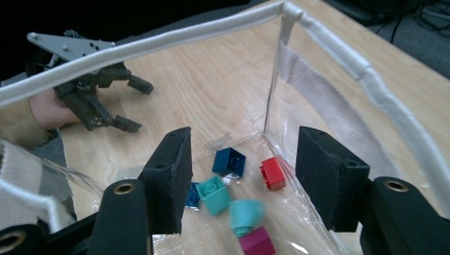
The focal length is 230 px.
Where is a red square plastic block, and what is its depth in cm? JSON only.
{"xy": [271, 168], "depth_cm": 28.2}
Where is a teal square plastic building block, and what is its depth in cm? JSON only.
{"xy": [211, 188], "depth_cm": 28.8}
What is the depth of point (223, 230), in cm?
28.1
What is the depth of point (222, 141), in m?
0.347
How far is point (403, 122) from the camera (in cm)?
11.9
